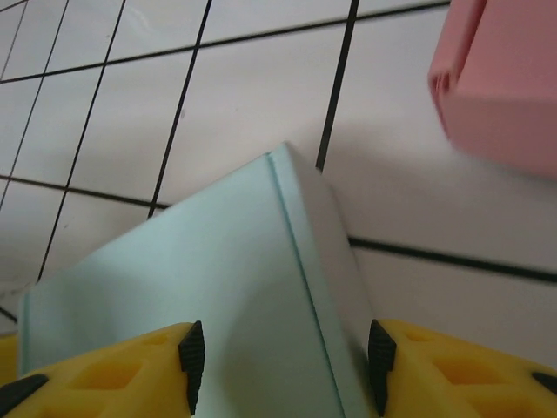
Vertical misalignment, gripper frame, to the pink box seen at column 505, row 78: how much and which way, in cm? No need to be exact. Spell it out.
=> Up by six centimetres
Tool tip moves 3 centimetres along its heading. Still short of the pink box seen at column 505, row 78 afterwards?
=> Nope
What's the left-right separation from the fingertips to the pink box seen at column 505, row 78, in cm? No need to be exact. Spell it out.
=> Right by five centimetres
